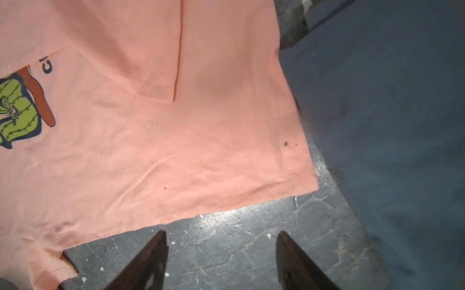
In the end effector's frame, what is the left/right and up/down move toward the slate blue-grey t-shirt at <390, 100> (inches)?
4.5 in right; 2.5 in up

If the gripper moves 4 in in the direction it points, is it still short of the slate blue-grey t-shirt at <390, 100>, or not?
nope

